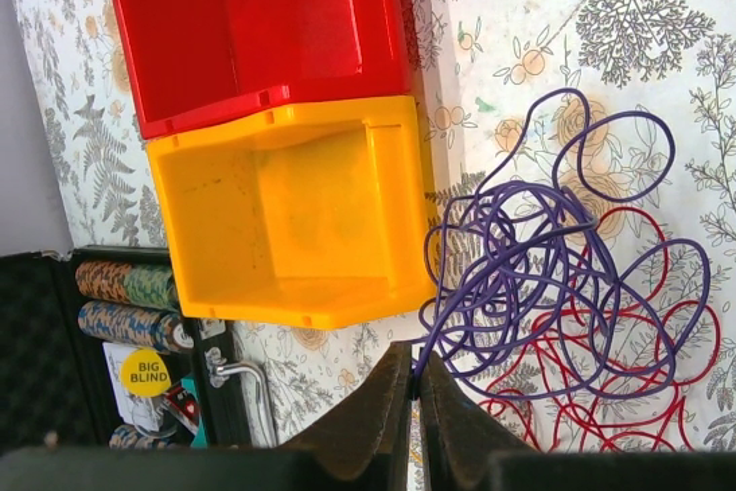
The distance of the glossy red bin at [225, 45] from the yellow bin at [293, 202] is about 12.3 cm.
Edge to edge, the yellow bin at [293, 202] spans 11.7 cm.
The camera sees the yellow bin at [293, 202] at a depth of 38.9 cm.
